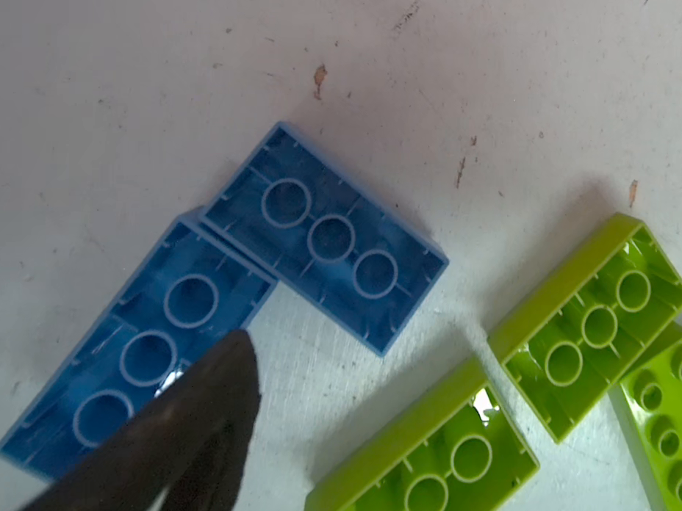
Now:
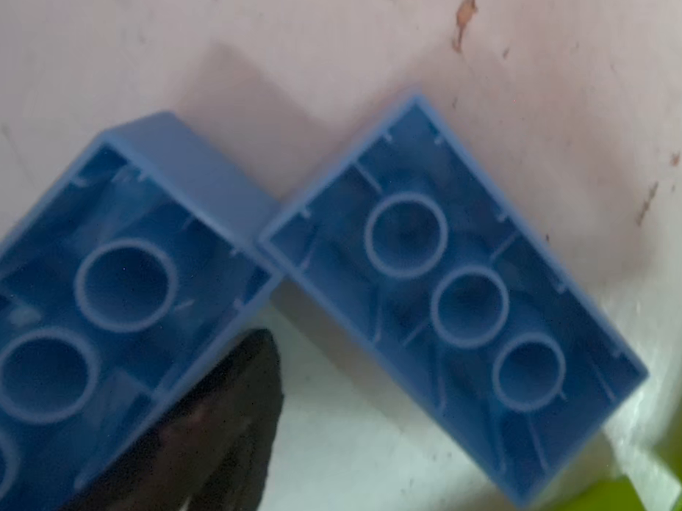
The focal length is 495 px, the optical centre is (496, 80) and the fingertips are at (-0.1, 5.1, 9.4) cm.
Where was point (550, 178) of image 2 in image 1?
[391, 166]
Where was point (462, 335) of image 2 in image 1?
[329, 257]
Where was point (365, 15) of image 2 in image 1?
[257, 88]
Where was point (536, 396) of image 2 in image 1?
[382, 289]
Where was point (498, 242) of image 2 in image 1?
[352, 204]
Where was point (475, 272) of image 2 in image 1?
[332, 218]
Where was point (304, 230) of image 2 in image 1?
[228, 210]
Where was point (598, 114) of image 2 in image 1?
[416, 121]
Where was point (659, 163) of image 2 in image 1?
[463, 145]
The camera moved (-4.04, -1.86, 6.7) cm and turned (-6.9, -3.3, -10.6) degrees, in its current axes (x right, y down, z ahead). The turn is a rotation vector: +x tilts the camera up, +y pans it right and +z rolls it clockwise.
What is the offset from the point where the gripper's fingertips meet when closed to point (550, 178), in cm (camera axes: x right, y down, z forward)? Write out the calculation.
Same point in image 1: (391, 166)
Lens distortion: small
With the camera's turn undone = (391, 166) rotated by (6.9, 3.3, 10.6) degrees = (413, 88)
Shift in x = 413 − 550 = -137 px
Pixels from centre = 413 − 496 = -83 px
Depth = (focal length × move right − pixels from centre × move ahead) / shift = (495 × (-4.04) − (-83) × 6.7) / (-137) = (-1999.8 − (-556.1)) / (-137) = -1443.7 / (-137) = 10.5 cm
Right of the camera ≈ 1.1 cm
Down from the camera ≈ 1.9 cm
From the fingertips = (right, down, depth) − fingertips = (1.1, 1.9, 10.5) − (-0.1, 5.1, 9.4) = (1.2, -3.2, 1.1) cm
Between the fingers? no
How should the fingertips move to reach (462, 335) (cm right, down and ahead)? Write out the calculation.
Same point in image 1: (329, 257)
Lens distortion: small
With the camera's turn undone = (329, 257) rotated by (6.9, 3.3, 10.6) degrees = (342, 161)
Shift in y = 161 − 335 = -174 px
Pixels from centre = 161 − 80 = 81 px
Depth = (focal length × move down − pixels from centre × move ahead) / shift = (495 × (-1.86) − 81 × 6.7) / (-174) = (-920.7 − 542.7) / (-174) = -1463.4 / (-174) = 8.4 cm
Right of the camera ≈ -0.6 cm
Down from the camera ≈ 4.1 cm
From the fingertips = (right, down, depth) − fingertips = (-0.6, 4.1, 8.4) − (-0.1, 5.1, 9.4) = (-0.5, -1.0, -1.0) cm
Between the fingers? maybe
